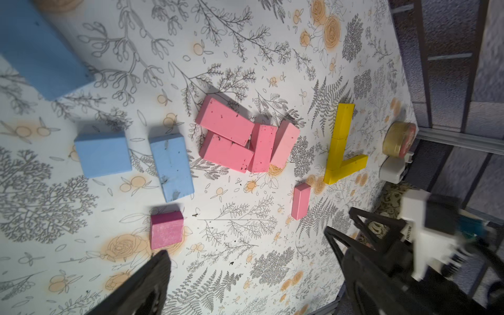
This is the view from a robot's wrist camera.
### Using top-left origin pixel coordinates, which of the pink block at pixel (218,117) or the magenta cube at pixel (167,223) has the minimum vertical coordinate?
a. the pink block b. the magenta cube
a.

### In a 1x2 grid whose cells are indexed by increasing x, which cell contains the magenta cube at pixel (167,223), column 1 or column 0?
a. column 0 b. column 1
a.

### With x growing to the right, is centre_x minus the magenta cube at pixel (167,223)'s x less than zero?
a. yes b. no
b.

